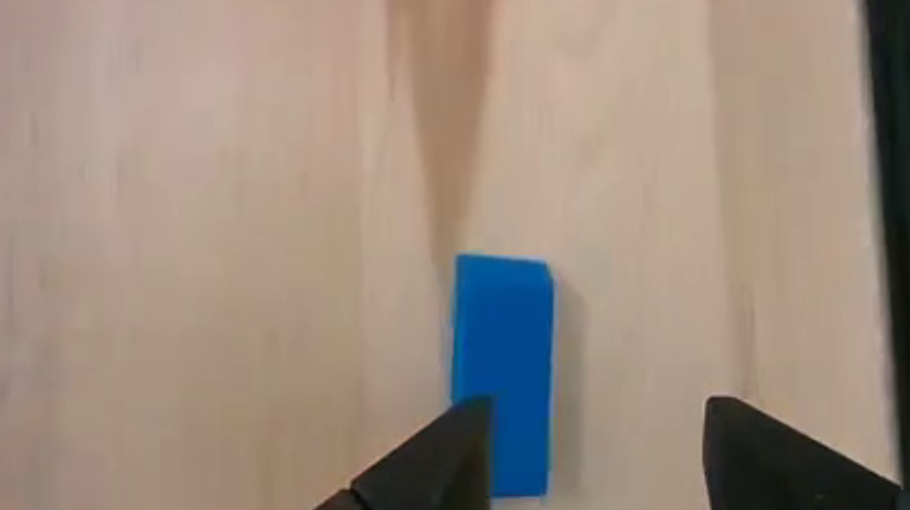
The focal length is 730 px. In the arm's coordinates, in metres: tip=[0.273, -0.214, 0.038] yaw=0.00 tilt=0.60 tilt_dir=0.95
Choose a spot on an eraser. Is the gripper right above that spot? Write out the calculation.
Eraser: at (502, 373)
Where the gripper would land: (534, 427)
Error right in the picture ≈ -0.007 m
Error up in the picture ≈ 0.010 m
Picture right, in the arm's axes = (cos(yaw), sin(yaw)) = (cos(0.00), sin(0.00)) = (1.000, 0.000)
Picture up, in the arm's axes = (-sin(yaw), cos(yaw)) = (0.000, 1.000)
Move = error right × picture right + error up × picture up = -0.007 × (1.000, 0.000) + 0.010 × (0.000, 1.000) = (-0.007, 0.010) m
Target = tip + move = (0.273, -0.214) + (-0.007, 0.010) = (0.266, -0.204) m
Length of the move = √((-0.007)² + 0.010²) = 0.012 m
Lined up (within 0.02 m)? 0.012 < 0.02, so yes
